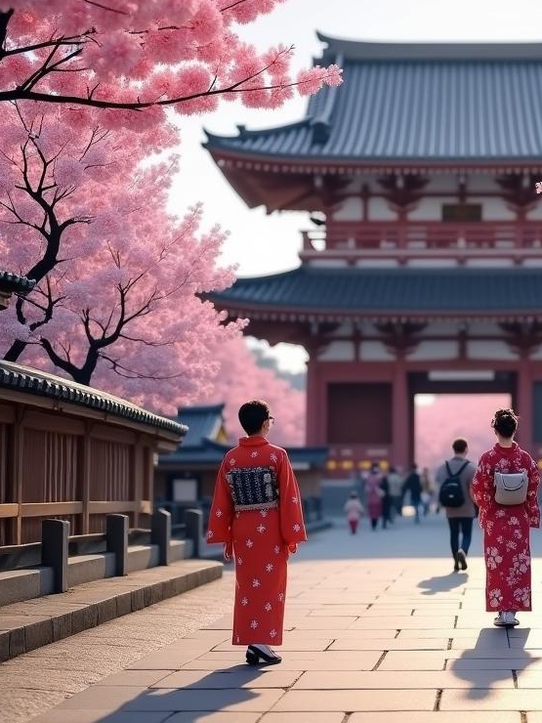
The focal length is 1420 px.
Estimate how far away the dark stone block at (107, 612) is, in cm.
1171.9
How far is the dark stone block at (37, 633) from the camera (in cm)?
972.7
